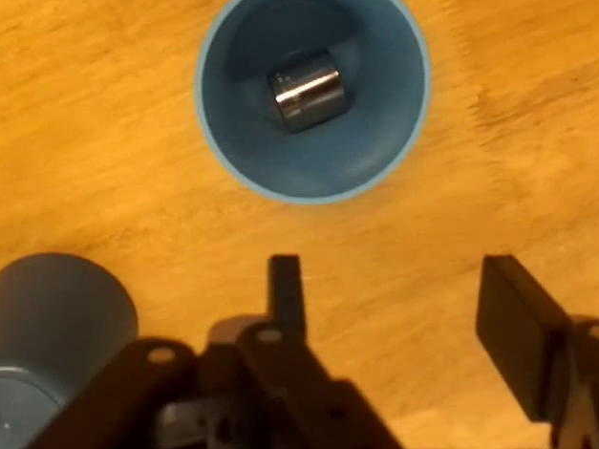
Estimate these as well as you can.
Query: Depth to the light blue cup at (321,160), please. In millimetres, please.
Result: About 260 millimetres.
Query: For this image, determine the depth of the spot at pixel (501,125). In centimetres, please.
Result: About 32.3 centimetres.
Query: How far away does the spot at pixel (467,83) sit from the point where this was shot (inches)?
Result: About 12.4 inches.
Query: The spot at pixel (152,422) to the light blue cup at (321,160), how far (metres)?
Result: About 0.167 metres.
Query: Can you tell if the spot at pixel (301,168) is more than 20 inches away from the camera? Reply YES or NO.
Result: NO.
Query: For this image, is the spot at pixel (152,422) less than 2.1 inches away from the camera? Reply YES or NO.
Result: NO.
